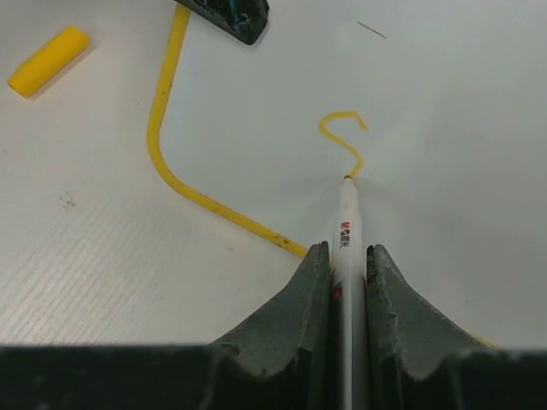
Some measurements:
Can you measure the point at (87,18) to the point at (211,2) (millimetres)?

122mm.

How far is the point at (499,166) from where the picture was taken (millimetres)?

184mm.

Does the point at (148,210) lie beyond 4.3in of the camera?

Yes.

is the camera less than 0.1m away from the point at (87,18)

No.

